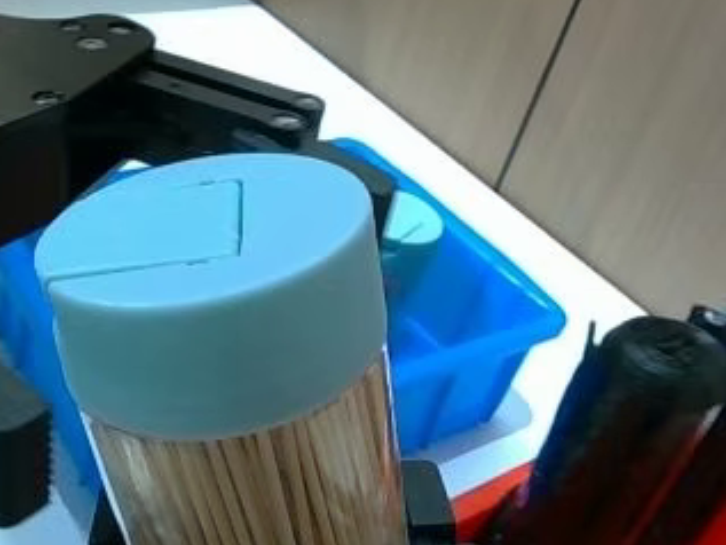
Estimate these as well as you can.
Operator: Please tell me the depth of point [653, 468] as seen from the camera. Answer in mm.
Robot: 290mm
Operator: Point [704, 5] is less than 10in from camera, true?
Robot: No
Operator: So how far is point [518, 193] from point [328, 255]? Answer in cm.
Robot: 58.1cm
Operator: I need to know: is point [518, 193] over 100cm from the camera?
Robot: No
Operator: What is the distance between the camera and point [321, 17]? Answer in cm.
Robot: 79.4cm
